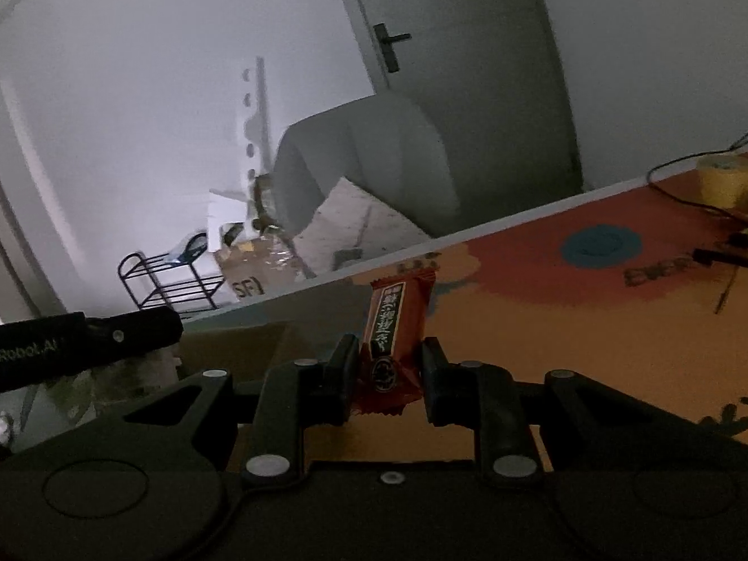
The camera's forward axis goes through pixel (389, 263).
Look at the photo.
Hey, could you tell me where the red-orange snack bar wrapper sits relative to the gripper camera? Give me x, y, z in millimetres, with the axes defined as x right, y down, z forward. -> 0, 27, 127
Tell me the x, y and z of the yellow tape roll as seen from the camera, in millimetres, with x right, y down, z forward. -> 370, -72, 358
